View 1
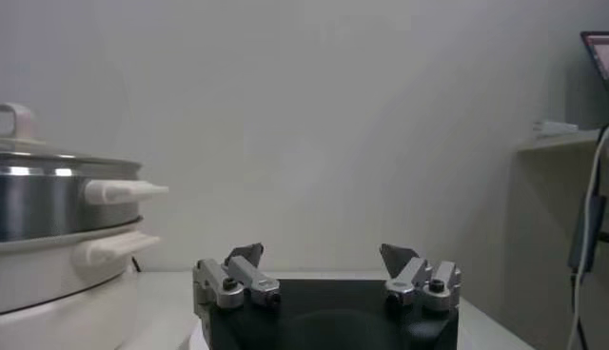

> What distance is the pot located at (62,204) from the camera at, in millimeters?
Roughly 282 millimetres
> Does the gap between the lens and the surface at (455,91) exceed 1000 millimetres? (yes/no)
No
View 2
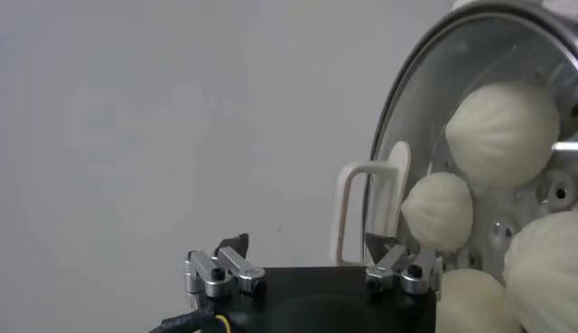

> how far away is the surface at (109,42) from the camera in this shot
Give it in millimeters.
Roughly 547 millimetres
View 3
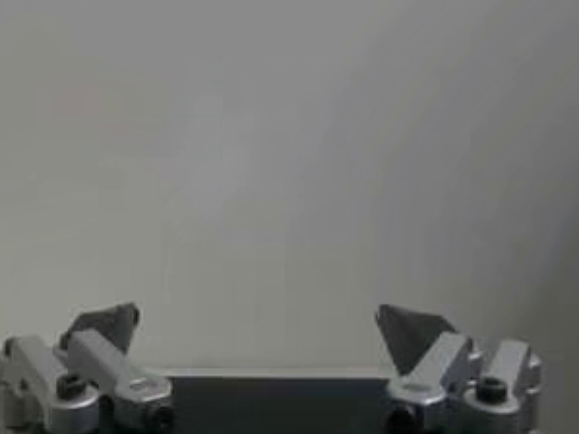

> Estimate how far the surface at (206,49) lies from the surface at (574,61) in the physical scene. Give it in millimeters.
Roughly 408 millimetres
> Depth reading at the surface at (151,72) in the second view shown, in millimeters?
Roughly 552 millimetres
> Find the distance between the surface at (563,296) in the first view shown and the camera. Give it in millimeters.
Roughly 716 millimetres
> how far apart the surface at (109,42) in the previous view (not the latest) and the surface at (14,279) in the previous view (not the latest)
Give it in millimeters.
Roughly 485 millimetres
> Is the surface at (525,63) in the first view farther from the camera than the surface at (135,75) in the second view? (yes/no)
Yes
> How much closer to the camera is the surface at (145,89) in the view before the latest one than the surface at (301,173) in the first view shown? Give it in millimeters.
136 millimetres
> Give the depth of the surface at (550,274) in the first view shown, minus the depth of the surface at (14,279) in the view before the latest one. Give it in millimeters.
145 millimetres
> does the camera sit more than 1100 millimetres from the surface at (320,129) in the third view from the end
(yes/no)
No
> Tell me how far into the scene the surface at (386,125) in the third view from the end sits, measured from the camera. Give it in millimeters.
Roughly 698 millimetres
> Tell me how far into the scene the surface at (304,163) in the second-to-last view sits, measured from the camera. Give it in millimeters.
Roughly 568 millimetres
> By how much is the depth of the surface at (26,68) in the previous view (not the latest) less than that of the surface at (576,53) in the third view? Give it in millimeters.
187 millimetres
